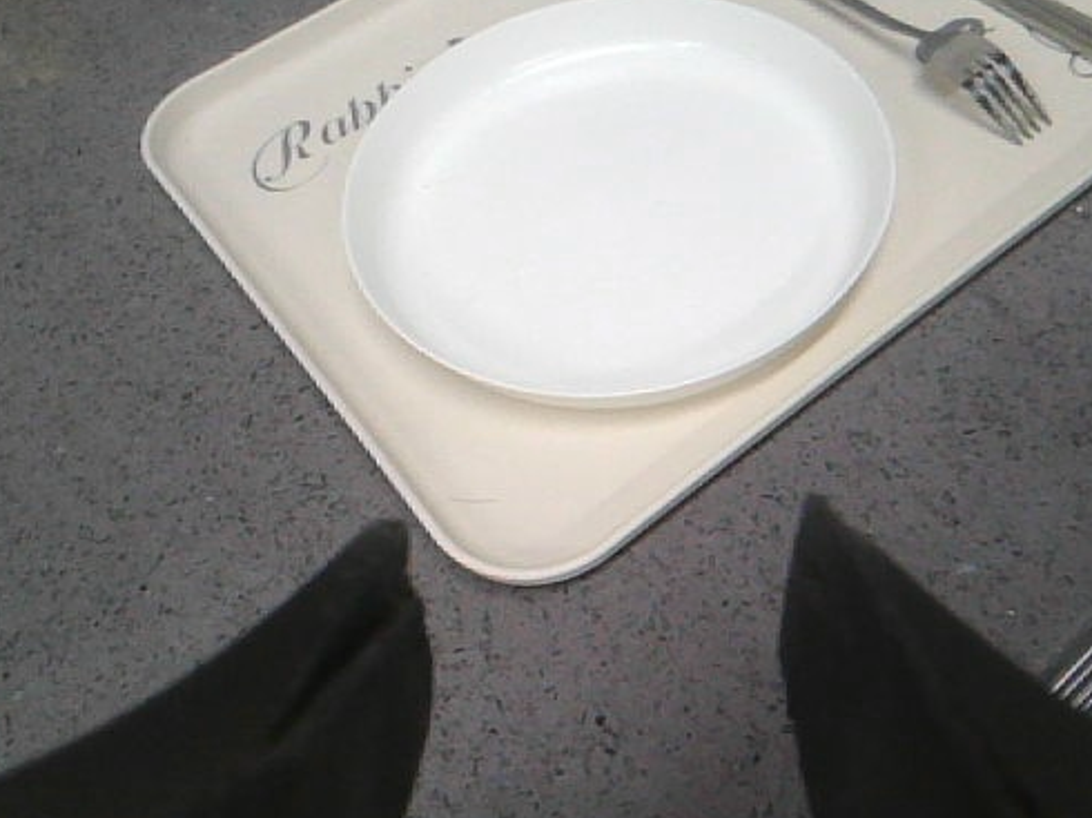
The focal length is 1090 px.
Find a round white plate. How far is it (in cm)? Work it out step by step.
Position in the image: (620, 195)
Edges: (346, 200), (890, 200)
Size in the image = 890 - 346 = 544 px
True size: about 18.0 cm
Distance = focal length * true size / size in the image = 1090 * 18.0 / 544 = 36.1 cm
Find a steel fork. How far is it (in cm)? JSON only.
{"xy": [957, 52], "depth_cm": 38.8}
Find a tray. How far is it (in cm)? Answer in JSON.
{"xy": [527, 491], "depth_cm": 31.6}
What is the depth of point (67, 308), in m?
0.382
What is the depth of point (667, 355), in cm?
33.5
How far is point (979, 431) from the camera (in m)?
0.310
